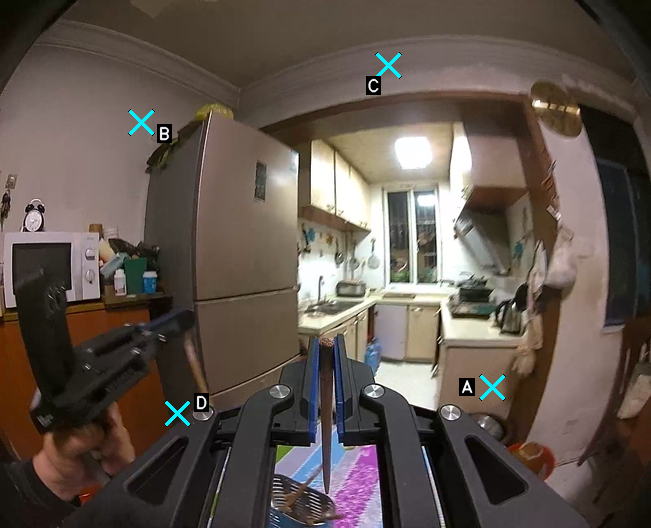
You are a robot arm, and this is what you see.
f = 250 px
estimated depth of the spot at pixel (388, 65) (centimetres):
104.5
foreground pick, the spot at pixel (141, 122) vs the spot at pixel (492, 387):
spot at pixel (141, 122)
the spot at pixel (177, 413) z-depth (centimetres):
94.6
